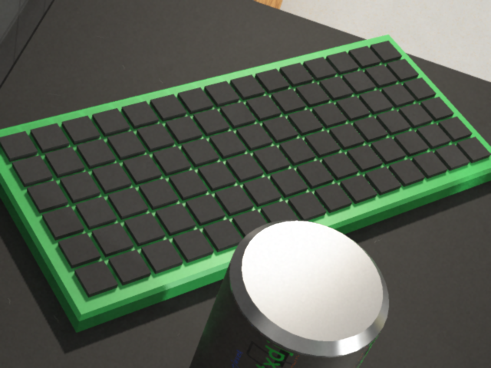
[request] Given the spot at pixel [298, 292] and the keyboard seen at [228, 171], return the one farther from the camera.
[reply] The keyboard seen at [228, 171].
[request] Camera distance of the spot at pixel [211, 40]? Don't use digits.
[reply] Sixty-eight centimetres.
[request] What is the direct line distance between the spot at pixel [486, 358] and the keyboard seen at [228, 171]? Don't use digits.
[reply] Eighteen centimetres.
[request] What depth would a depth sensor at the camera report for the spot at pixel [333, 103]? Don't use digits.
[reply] Sixty-four centimetres.
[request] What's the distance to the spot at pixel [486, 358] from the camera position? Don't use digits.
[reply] Fifty-five centimetres.
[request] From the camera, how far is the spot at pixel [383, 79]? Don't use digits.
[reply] Sixty-six centimetres.
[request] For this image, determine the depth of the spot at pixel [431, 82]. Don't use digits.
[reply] Sixty-eight centimetres.
